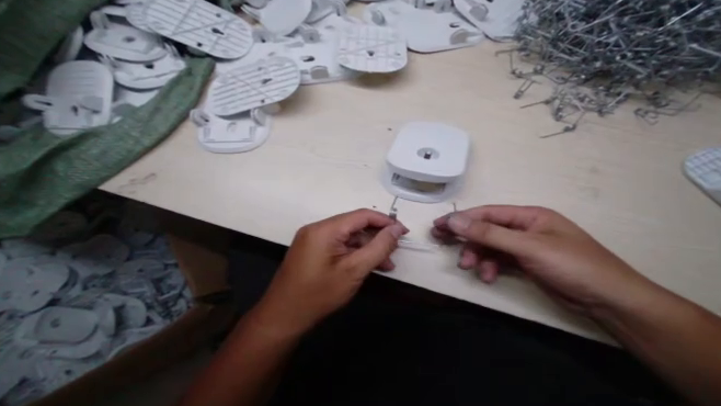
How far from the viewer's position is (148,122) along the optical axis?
410 mm

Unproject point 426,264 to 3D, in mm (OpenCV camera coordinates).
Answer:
(69, 82, 370)

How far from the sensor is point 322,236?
28.8cm

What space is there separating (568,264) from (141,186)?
1.437 ft

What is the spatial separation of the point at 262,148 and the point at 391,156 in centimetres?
16.7

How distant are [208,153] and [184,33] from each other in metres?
0.205

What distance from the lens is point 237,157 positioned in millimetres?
414

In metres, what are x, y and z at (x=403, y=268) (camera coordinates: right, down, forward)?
(0.045, 0.086, 0.366)

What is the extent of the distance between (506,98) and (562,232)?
0.830 ft

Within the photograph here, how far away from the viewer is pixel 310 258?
11.09 inches

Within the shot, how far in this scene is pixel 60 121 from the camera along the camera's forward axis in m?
0.419

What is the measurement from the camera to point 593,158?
37.7 cm

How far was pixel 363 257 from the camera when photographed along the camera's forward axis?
289 millimetres

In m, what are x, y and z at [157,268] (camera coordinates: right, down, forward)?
(-0.463, 0.194, 0.862)

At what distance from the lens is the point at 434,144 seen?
0.352m

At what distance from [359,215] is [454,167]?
0.118 m

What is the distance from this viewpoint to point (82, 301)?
846mm

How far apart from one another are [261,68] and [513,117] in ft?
1.050
